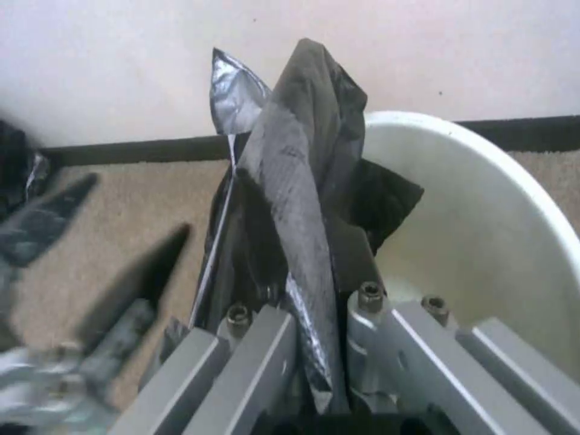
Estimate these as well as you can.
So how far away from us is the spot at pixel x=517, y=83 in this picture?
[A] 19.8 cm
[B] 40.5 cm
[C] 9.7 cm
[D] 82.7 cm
B
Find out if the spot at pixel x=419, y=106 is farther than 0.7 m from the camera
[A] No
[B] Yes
A
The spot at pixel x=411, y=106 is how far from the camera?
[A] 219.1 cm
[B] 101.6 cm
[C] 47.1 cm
C
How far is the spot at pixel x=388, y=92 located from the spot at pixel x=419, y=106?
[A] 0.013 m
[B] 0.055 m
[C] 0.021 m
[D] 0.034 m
B
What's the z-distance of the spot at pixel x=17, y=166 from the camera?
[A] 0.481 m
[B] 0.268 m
A
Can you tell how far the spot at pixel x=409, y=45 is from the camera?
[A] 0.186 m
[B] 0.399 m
B
